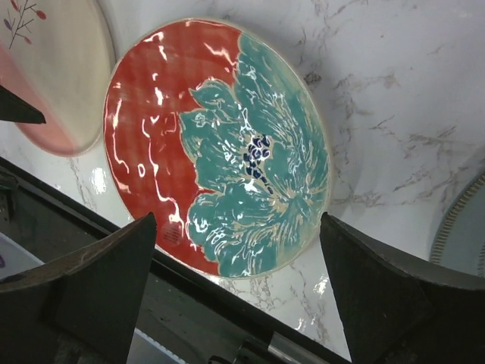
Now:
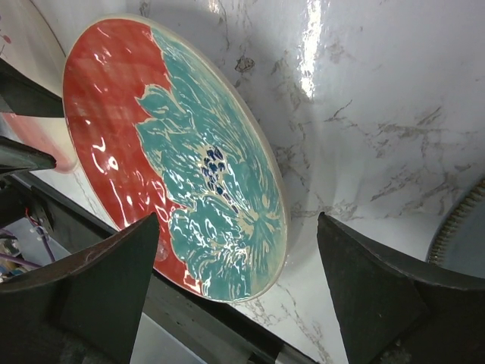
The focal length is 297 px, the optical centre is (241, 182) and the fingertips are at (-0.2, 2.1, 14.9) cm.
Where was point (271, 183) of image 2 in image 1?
[322, 162]
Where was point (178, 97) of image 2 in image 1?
[239, 91]
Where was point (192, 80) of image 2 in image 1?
[261, 77]
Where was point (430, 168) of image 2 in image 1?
[441, 168]
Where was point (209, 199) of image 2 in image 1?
[243, 183]
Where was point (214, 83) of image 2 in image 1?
[288, 80]
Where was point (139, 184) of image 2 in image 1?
[166, 169]
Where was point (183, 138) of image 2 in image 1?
[231, 127]
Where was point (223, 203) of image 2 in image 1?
[259, 186]
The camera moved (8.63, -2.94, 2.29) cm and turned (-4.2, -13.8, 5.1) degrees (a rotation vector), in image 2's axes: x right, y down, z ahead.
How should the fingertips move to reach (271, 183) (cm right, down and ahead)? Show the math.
Same point in image 1: (322, 162)
Lens distortion: small
Without the rotation = (322, 162) rotated by (4.2, 13.8, -5.1) degrees = (404, 125)
Parallax in x = 404 - 271 = 133 px
Pixels from centre = 404 - 241 = 163 px
Depth = (focal length * move right - pixels from centre * move ahead) / parallax = (297 * 8.63 - 163 * 2.29) / 133 = (2563.11 - 373.27) / 133 = 2189.84 / 133 = 16.5 cm
Right of the camera = (x - centre x) * depth / focal length = (271 - 241) * 16.5 / 297 = 1.7 cm
Down from the camera = (y - centre y) * depth / focal length = (183 - 182) * 16.5 / 297 = 0.1 cm
Offset = (right, down, depth) - fingertips = (1.7, 0.1, 16.5) - (-0.2, 2.1, 14.9) = (1.9, -2.0, 1.6) cm
Between the fingers? no
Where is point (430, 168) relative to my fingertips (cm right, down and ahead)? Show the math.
Same point in image 1: (441, 168)
Lens distortion: small
Without the rotation = (441, 168) rotated by (4.2, 13.8, -5.1) degrees = (567, 114)
Parallax in x = 567 - 430 = 137 px
Pixels from centre = 567 - 241 = 326 px
Depth = (focal length * move right - pixels from centre * move ahead) / parallax = (297 * 8.63 - 326 * 2.29) / 137 = (2563.11 - 746.54) / 137 = 1816.57 / 137 = 13.3 cm
Right of the camera = (x - centre x) * depth / focal length = (430 - 241) * 13.3 / 297 = 8.5 cm
Down from the camera = (y - centre y) * depth / focal length = (168 - 182) * 13.3 / 297 = -0.6 cm
Offset = (right, down, depth) - fingertips = (8.5, -0.6, 13.3) - (-0.2, 2.1, 14.9) = (8.7, -2.7, -1.6) cm
Between the fingers? no
